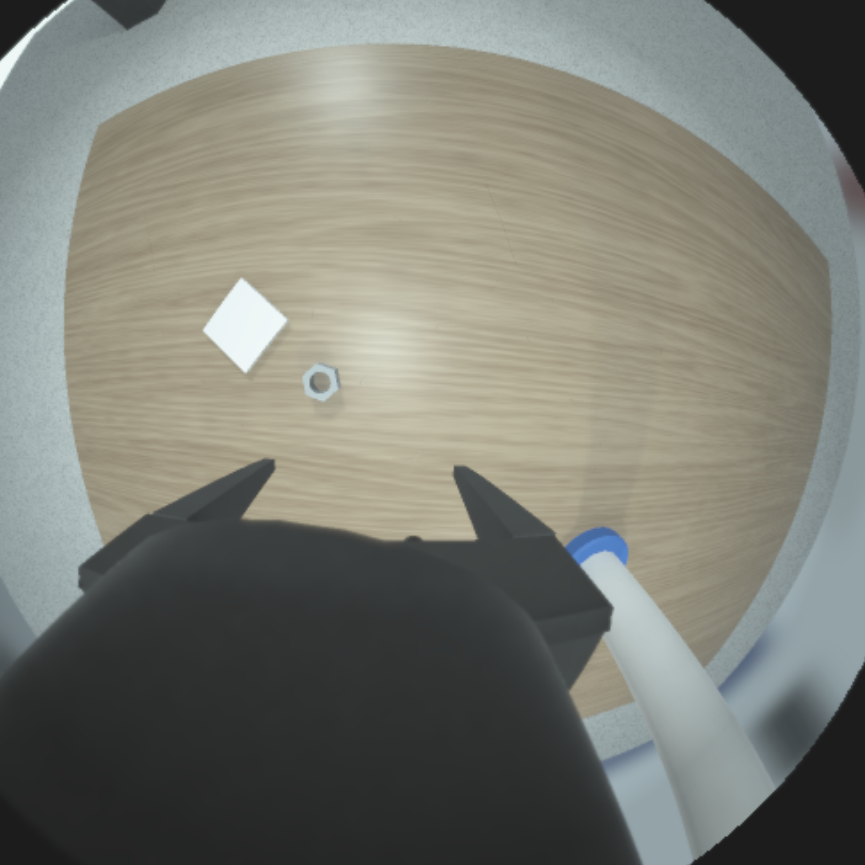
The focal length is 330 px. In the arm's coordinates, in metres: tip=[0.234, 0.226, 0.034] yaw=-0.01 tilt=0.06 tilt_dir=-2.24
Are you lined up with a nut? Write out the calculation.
Nut: at (312, 385)
Spot straight below the gripper: (378, 414)
Offset right in the picture: about -0.051 m
Offset up in the picture: about 0.023 m
Picture right, in the arm's axes = (cos(yaw), sin(yaw)) = (cos(-0.01), sin(-0.01)) = (1.000, -0.010)
Picture up, in the arm's axes = (-sin(yaw), cos(yaw)) = (0.010, 1.000)
Move = offset right * picture right + offset up * picture up = -0.051 * (1.000, -0.010) + 0.023 * (0.010, 1.000) = (-0.051, 0.024) m
Target = tip + move = (0.234, 0.226) + (-0.051, 0.024) = (0.183, 0.250) m
Length of the move = sqrt((-0.051)^2 + 0.024^2) = 0.056 m
Lined up (within 0.02 m)? 0.056 >= 0.02, so no
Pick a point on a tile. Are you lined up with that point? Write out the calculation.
Tile: at (244, 324)
Spot straight below the gripper: (378, 414)
Offset right in the picture: about -0.110 m
Offset up in the picture: about 0.072 m
Picture right, in the arm's axes = (cos(yaw), sin(yaw)) = (cos(-0.01), sin(-0.01)) = (1.000, -0.010)
Picture up, in the arm's axes = (-sin(yaw), cos(yaw)) = (0.010, 1.000)
Move = offset right * picture right + offset up * picture up = -0.110 * (1.000, -0.010) + 0.072 * (0.010, 1.000) = (-0.109, 0.073) m
Target = tip + move = (0.234, 0.226) + (-0.109, 0.073) = (0.125, 0.299) m
Length of the move = sqrt((-0.109)^2 + 0.073^2) = 0.131 m
Lined up (within 0.02 m)? 0.131 >= 0.02, so no
